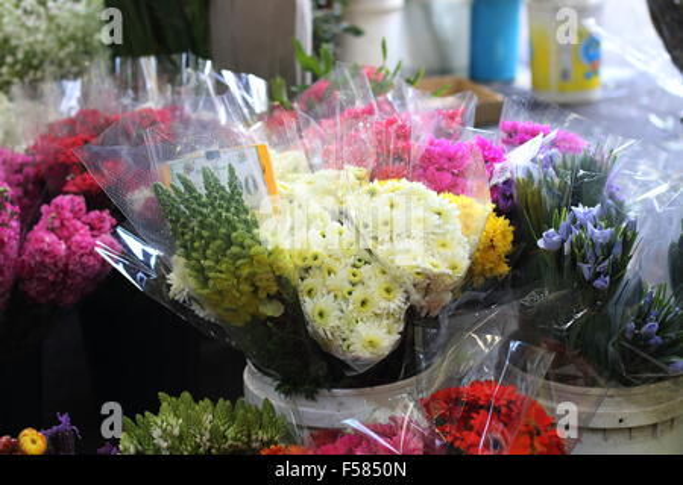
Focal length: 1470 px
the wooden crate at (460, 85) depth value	11.7 feet
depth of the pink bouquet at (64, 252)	7.8 feet
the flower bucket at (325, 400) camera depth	6.7 feet
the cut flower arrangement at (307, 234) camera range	6.6 feet
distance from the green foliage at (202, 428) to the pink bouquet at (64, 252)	2.0 feet
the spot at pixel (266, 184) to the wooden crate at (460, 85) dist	5.0 feet
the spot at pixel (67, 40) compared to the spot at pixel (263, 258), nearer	The spot at pixel (263, 258)
